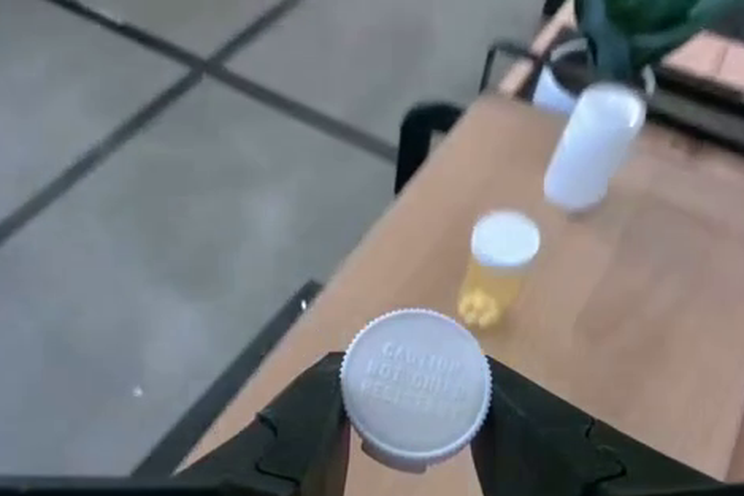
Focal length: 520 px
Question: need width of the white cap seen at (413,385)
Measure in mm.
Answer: 25 millimeters.

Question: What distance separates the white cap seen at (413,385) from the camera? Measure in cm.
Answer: 8.8 centimeters.

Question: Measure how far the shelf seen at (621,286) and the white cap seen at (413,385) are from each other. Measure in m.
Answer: 0.212 meters.

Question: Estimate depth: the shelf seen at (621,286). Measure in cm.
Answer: 26.2 centimeters.

